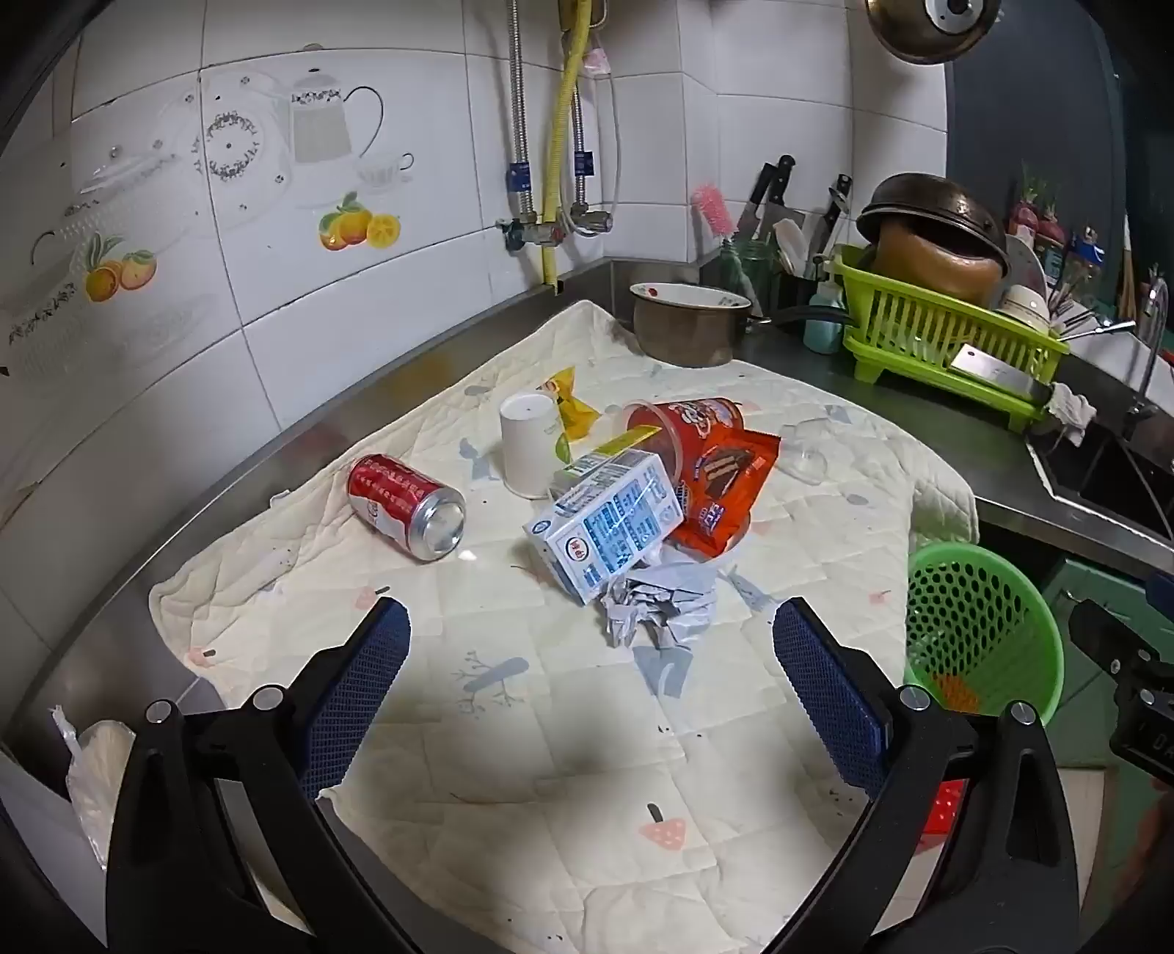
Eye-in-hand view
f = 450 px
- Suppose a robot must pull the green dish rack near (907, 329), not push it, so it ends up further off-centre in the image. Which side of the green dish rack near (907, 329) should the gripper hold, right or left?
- right
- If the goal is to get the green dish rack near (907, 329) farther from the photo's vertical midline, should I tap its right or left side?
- left
